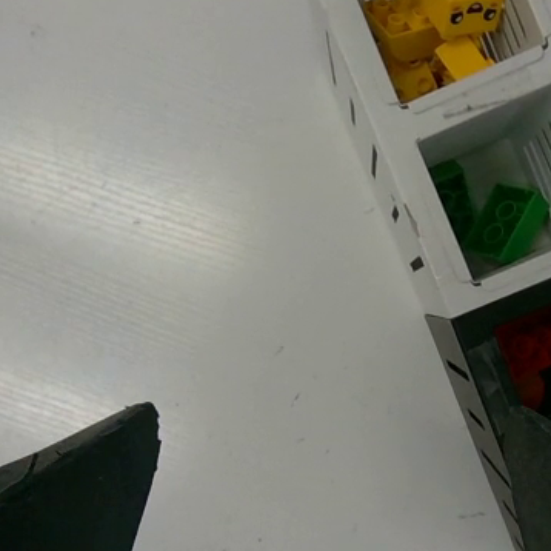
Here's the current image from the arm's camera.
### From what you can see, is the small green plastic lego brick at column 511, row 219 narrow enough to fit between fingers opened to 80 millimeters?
Yes.

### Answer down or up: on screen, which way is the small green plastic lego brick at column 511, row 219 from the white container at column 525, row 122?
Down.

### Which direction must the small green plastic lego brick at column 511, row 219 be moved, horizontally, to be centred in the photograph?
Left.

